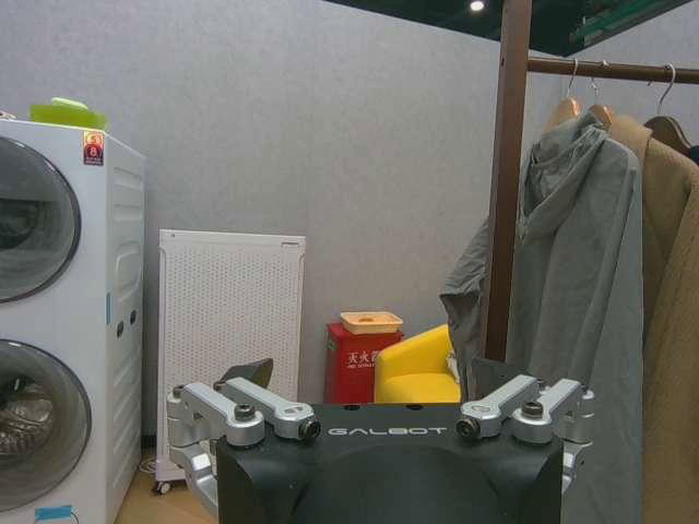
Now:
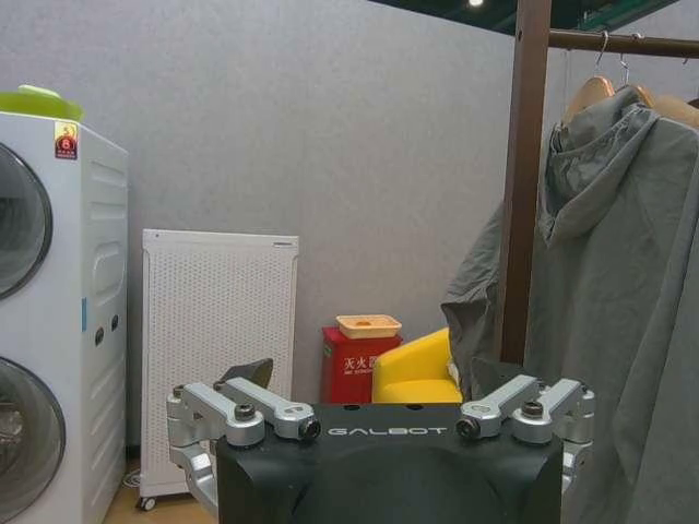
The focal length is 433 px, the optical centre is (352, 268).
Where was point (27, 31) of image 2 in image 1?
[52, 44]
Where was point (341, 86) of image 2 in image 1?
[345, 94]
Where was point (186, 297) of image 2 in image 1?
[199, 293]
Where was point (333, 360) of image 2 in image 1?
[337, 355]
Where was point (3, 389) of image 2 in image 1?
[36, 375]
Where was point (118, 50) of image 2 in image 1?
[135, 61]
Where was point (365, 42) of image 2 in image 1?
[368, 51]
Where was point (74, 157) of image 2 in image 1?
[101, 164]
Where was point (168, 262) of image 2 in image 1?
[183, 260]
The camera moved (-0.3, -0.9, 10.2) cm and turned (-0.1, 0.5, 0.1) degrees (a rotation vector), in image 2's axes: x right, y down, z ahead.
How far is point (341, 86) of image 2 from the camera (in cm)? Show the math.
Same point in image 1: (345, 94)
Lens distortion: small
Corrected for the turn = (345, 94) rotated by (0.1, -0.5, -0.1) degrees = (341, 93)
Disparity in y = 93 - 86 = 7 px, too small to triangulate
Depth ≈ 207.2 cm
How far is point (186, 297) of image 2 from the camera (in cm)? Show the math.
Same point in image 1: (199, 293)
Lens distortion: small
Corrected for the turn = (199, 293) rotated by (0.1, -0.5, -0.1) degrees = (195, 293)
Disparity in x = 195 - 186 = 9 px, too small to triangulate
Depth ≈ 157.6 cm
